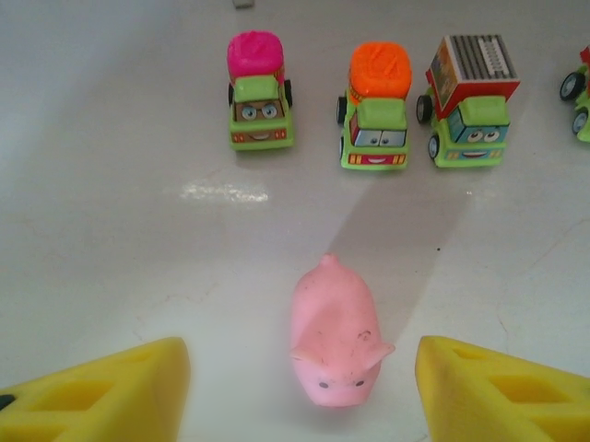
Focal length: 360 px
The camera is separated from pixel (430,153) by 17.0cm.
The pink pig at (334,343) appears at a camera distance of 11.3cm.
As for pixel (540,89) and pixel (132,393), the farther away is pixel (540,89).
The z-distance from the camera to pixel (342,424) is 12.5cm.
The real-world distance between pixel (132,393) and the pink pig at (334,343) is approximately 6.4cm.
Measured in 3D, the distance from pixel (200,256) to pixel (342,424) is 8.4cm.
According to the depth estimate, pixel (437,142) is 16.3cm from the camera.
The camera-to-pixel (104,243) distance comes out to 15.6cm.
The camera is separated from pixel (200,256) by 15.3cm.
